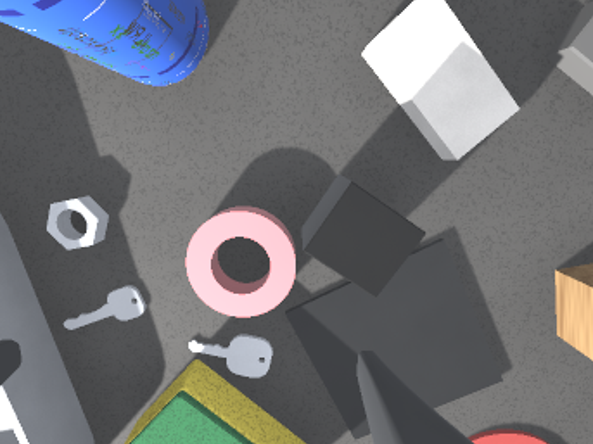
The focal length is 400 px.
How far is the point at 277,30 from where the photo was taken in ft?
0.680

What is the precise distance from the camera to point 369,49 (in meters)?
0.194

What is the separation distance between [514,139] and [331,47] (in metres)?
0.106

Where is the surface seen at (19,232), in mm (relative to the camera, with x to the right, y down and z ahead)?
(-160, 6, 224)

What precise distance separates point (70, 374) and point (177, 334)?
7.7 cm

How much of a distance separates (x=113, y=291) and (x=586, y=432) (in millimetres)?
310

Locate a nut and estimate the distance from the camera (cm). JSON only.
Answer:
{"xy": [66, 228], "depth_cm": 21.7}

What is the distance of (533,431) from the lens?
0.248 meters

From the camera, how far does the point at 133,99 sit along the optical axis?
0.697ft

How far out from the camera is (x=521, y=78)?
21.2cm

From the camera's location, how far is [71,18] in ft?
0.356

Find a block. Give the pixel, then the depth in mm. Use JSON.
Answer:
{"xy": [358, 235], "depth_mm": 170}

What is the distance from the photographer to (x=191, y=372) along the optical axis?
0.222 meters

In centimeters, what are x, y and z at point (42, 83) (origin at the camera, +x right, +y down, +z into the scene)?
(-13.3, -7.1, 21.1)

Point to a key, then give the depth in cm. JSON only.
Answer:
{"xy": [241, 355], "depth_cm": 23.5}

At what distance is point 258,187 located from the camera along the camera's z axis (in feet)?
0.723

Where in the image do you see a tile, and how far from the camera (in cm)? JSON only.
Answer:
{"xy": [403, 332], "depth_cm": 23.1}

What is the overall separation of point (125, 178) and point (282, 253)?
97 millimetres
